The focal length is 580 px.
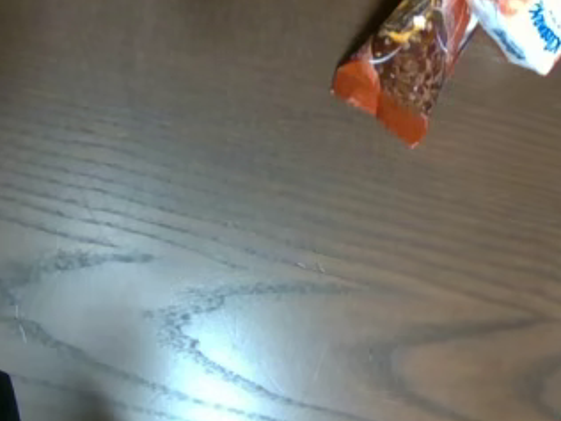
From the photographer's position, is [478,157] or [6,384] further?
[478,157]

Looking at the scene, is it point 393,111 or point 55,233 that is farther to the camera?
point 55,233

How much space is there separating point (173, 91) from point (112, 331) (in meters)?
0.124

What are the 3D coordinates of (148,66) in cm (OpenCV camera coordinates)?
(-6.0, -6.5, 26.1)

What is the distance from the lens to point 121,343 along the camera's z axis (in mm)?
295

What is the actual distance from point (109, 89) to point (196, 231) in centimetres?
7.8

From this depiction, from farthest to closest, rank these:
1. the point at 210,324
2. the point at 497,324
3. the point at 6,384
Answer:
the point at 497,324
the point at 210,324
the point at 6,384

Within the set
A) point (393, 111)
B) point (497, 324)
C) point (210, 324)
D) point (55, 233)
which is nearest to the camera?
point (393, 111)

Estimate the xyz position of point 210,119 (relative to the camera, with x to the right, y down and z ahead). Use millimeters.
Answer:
(-33, -43, 271)

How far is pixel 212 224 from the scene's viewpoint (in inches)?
11.22

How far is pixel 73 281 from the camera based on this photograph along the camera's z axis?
283 mm

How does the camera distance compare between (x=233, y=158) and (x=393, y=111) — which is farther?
(x=233, y=158)

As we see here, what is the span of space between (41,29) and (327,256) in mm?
171

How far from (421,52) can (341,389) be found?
185mm

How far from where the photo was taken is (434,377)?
32.6 centimetres

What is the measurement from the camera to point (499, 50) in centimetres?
28.2

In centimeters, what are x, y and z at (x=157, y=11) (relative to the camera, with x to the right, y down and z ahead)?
(-5.5, -8.9, 25.6)

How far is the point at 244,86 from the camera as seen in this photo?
26.9cm

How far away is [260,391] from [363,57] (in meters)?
0.182

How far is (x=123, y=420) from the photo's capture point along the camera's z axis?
0.307 meters

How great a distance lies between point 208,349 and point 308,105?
13.5 centimetres

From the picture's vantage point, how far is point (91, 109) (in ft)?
0.863

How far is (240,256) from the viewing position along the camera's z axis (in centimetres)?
29.1
